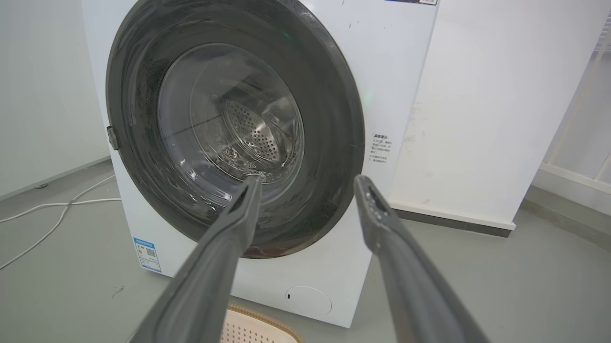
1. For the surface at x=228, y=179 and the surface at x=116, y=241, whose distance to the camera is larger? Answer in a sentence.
That would be the surface at x=116, y=241.
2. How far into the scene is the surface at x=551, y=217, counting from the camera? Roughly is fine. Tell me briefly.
Roughly 1173 millimeters.
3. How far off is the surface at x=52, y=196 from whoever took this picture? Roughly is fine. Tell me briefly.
About 1034 millimeters from the camera.
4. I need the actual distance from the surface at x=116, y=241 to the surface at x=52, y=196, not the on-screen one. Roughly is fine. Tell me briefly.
526 millimeters or so.
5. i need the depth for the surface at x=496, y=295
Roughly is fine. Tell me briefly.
719 millimeters, roughly.
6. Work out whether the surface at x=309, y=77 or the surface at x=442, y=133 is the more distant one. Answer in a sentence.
The surface at x=442, y=133 lies farther out.
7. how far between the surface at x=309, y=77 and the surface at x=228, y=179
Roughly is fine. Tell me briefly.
Just about 307 millimeters.
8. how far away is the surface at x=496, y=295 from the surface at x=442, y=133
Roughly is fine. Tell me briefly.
About 577 millimeters.
